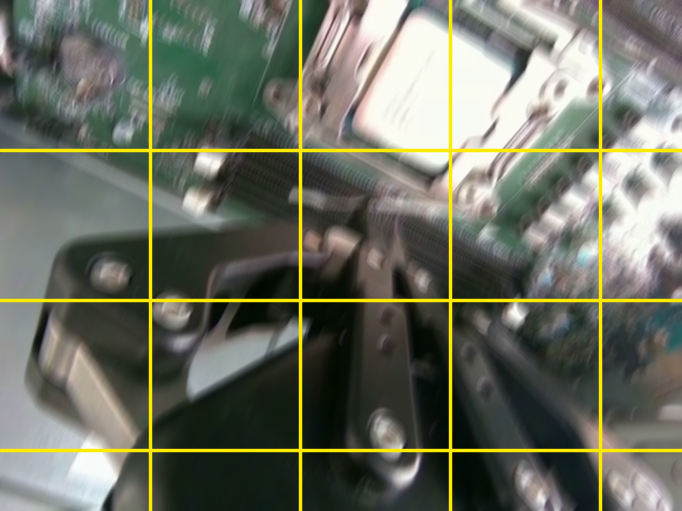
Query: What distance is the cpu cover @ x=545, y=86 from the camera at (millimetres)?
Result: ~134 mm.
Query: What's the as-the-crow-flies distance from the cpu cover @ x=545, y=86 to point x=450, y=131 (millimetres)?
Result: ~32 mm.
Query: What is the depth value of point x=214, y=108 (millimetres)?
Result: ~163 mm.
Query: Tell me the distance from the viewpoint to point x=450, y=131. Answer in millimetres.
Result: ~147 mm.
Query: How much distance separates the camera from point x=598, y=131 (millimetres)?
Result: ~148 mm.
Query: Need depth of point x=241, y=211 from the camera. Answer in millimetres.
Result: ~192 mm.
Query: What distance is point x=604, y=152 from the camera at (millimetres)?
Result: ~146 mm.
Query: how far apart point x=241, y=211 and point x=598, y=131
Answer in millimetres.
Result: ~145 mm.
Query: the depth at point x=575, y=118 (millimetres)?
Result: ~146 mm.
